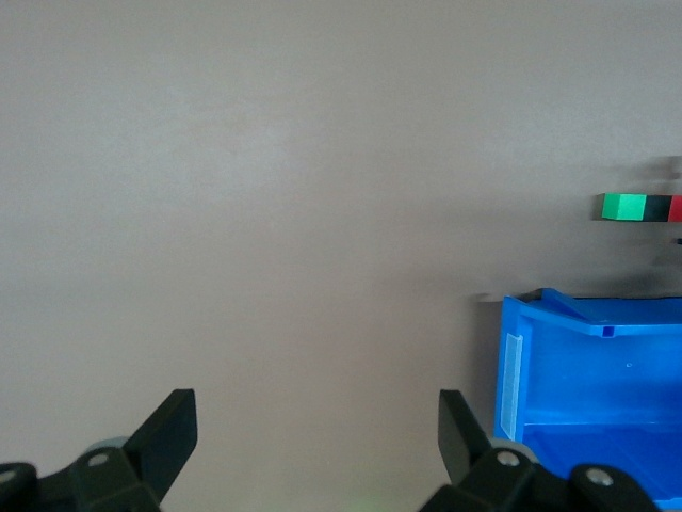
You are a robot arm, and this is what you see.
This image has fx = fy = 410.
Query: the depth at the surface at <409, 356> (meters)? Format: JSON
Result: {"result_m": 0.629}
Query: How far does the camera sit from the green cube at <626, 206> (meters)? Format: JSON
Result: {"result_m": 0.550}
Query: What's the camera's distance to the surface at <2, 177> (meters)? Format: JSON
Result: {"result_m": 0.597}
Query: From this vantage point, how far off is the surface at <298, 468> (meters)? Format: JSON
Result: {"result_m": 0.669}
